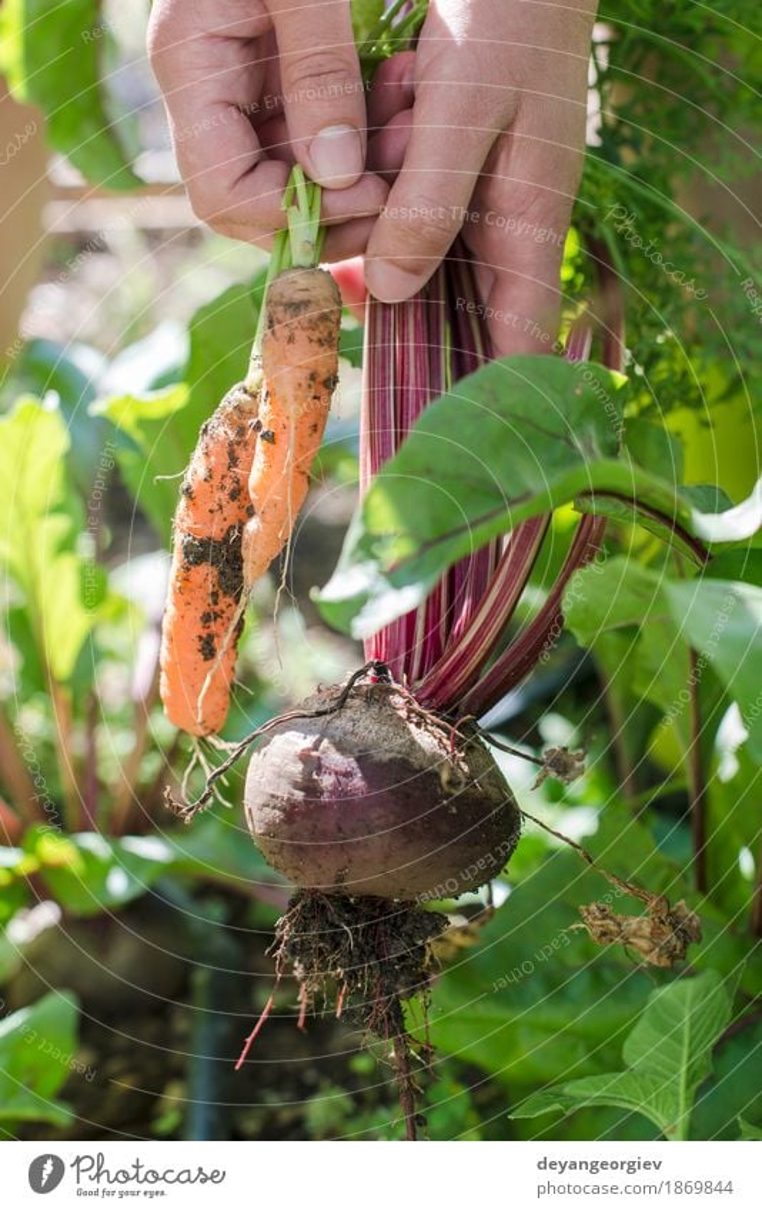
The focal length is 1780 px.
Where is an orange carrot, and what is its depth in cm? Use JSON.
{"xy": [209, 569], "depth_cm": 51.0}
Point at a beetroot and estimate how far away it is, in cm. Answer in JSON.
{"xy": [380, 800], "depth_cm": 44.8}
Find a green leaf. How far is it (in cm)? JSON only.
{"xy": [473, 479], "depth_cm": 40.3}
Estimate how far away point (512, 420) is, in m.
0.411
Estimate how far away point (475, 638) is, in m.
0.487
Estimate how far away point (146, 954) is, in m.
0.659
